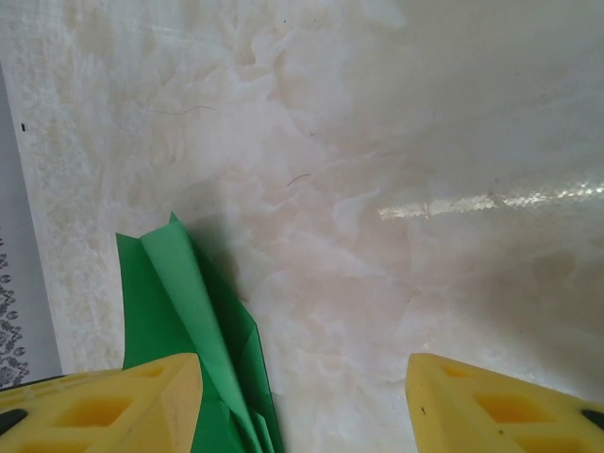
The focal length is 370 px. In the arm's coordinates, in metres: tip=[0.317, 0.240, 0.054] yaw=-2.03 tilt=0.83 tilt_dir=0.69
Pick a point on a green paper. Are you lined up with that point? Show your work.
Green paper: pixel (181, 309)
Spot straight below the gripper: (402, 319)
Offset right in the image ≈ -0.111 m
Offset up in the image ≈ -0.019 m, ignoring height (the point only appears above the landing spot because of the viewpoint)
Image right, in the arm's axes = (cos(yaw), sin(yaw)) = (cos(-2.03), sin(-2.03)) = (-0.443, -0.896)
Image up, in the arm's axes = (-sin(yaw), cos(yaw)) = (0.896, -0.443)
Move = offset right * image right + offset up * image up = -0.111 * (-0.443, -0.896) + (-0.019) * (0.896, -0.443) = (0.032, 0.108) m
Target = tip + move = (0.317, 0.240) + (0.032, 0.108) = (0.349, 0.348) m
Distance to move = sqrt(0.032^2 + 0.108^2) = 0.113 m
Lined up (within 0.02 m)? 0.113 >= 0.02, so no
